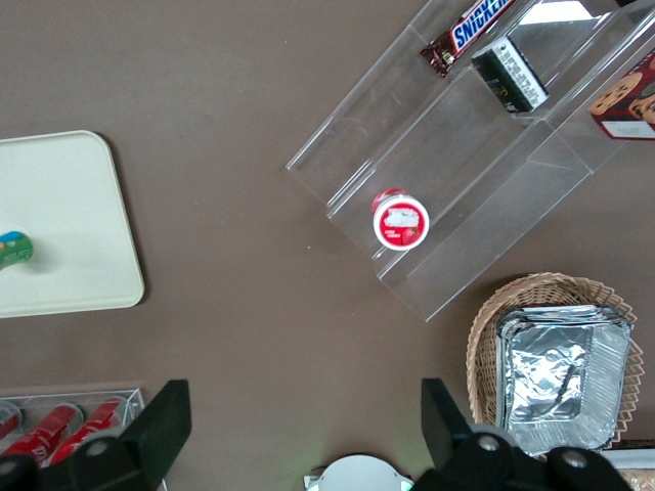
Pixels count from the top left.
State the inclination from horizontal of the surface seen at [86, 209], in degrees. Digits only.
0

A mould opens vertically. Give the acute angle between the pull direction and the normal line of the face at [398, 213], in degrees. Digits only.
3

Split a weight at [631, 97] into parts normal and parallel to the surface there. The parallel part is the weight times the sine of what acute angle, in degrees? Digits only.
89

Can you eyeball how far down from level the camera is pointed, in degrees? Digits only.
74

